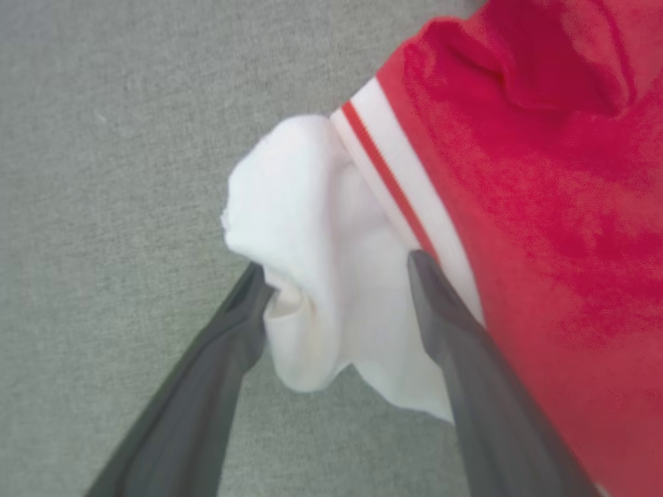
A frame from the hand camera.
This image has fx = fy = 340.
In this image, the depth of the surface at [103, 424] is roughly fourteen centimetres.
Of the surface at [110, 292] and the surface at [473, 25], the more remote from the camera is the surface at [110, 292].
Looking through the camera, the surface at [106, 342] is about fourteen centimetres away.
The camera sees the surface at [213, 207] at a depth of thirteen centimetres.
